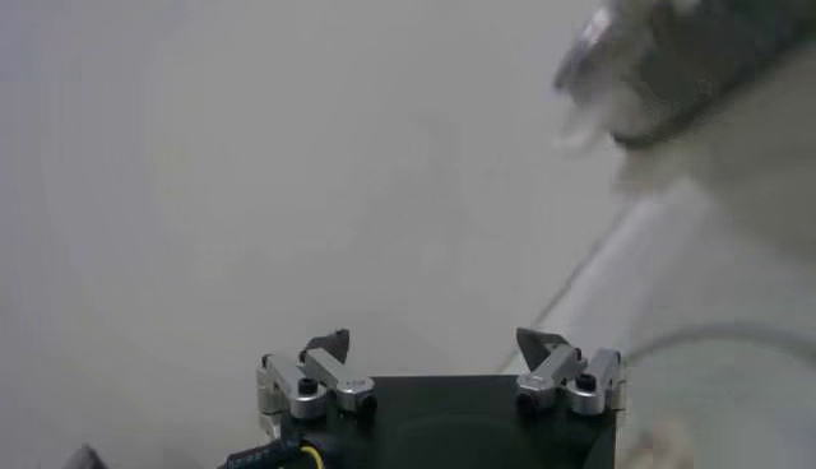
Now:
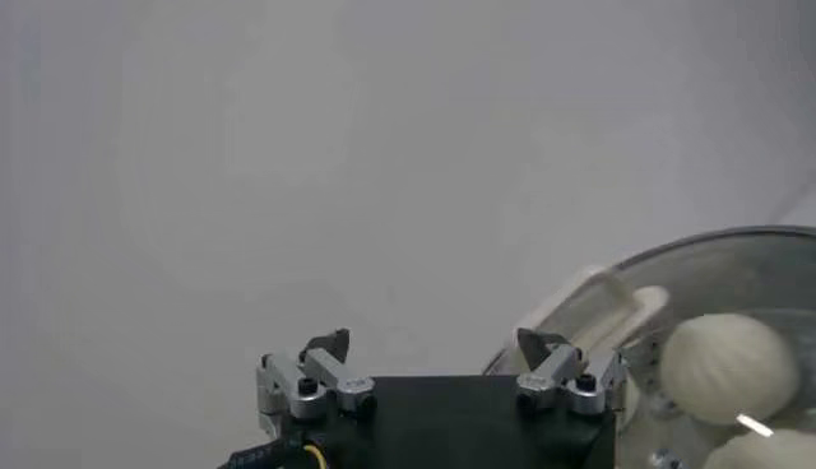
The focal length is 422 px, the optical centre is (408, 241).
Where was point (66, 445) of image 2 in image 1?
[250, 221]
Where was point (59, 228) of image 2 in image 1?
[200, 44]
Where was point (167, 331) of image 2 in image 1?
[301, 117]
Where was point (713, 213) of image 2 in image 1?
out of view
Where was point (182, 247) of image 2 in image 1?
[297, 40]
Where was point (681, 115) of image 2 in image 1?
out of view
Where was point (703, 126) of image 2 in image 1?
out of view
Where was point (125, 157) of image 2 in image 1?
out of view
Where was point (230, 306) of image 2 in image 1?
[345, 85]
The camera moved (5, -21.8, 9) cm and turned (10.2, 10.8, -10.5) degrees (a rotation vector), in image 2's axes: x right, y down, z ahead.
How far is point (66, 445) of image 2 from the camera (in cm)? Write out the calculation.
Same point in image 1: (250, 221)
Lens distortion: small
With the camera's turn undone = (250, 221) rotated by (-10.2, -10.8, 10.5) degrees = (151, 259)
Parallax in y = 259 - 445 = -186 px
Pixels from centre = 259 - 241 = 18 px
Depth = (focal length * move down - pixels from centre * move ahead) / parallax = (422 * (-21.8) - 18 * 9) / (-186) = (-9199.6 - 162) / (-186) = -9361.6 / (-186) = 50.3 cm
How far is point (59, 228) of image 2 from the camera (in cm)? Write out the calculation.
Same point in image 1: (200, 44)
Lens distortion: small
With the camera's turn undone = (200, 44) rotated by (-10.2, -10.8, 10.5) degrees = (147, 72)
Parallax in y = 72 - 228 = -156 px
Pixels from centre = 72 - 241 = -169 px
Depth = (focal length * move down - pixels from centre * move ahead) / parallax = (422 * (-21.8) - (-169) * 9) / (-156) = (-9199.6 - (-1521)) / (-156) = -7678.6 / (-156) = 49.2 cm
